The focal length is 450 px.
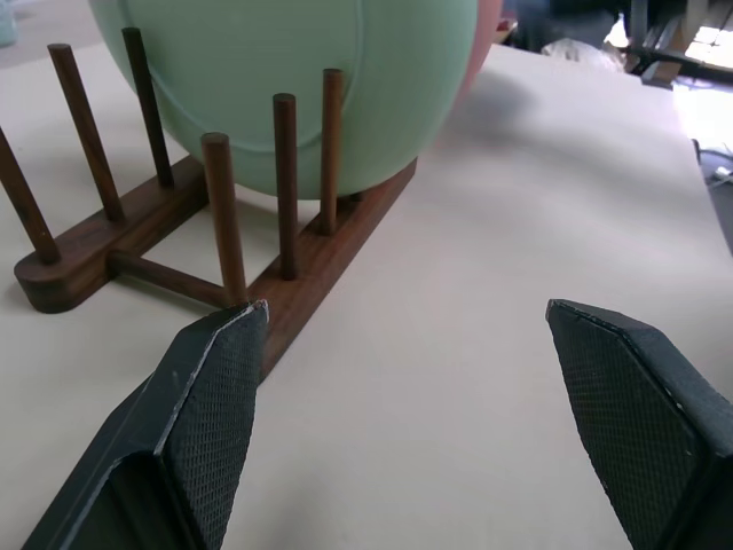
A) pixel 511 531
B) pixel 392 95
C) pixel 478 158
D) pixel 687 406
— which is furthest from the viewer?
pixel 478 158

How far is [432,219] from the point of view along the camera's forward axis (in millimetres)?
280

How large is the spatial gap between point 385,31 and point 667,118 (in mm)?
443

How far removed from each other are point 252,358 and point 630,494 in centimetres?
7.2

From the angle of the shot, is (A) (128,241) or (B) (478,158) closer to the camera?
(A) (128,241)

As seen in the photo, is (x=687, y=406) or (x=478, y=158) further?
(x=478, y=158)

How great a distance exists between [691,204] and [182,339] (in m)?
0.377

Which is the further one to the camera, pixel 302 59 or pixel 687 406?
pixel 302 59

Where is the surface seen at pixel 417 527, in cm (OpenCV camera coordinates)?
(1.6, 7.8, 13.9)

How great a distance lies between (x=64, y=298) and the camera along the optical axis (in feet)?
0.639

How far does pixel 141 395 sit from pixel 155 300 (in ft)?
0.519

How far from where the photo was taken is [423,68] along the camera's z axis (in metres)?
0.177

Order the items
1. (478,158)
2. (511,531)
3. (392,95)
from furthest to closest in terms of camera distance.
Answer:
(478,158), (392,95), (511,531)

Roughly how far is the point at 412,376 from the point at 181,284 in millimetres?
109

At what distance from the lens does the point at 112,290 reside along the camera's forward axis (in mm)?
211

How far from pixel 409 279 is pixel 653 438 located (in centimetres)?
17.4

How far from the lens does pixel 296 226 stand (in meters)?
0.184

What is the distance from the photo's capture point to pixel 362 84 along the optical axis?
18.2cm

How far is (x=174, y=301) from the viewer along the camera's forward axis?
8.21 inches

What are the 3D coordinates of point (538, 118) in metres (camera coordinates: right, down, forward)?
(0.165, -0.152, 0.430)

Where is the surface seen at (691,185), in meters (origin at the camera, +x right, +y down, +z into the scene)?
(0.259, -0.073, 0.355)

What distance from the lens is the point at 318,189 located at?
8.69 inches

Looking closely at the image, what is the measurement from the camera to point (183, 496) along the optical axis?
0.061 m
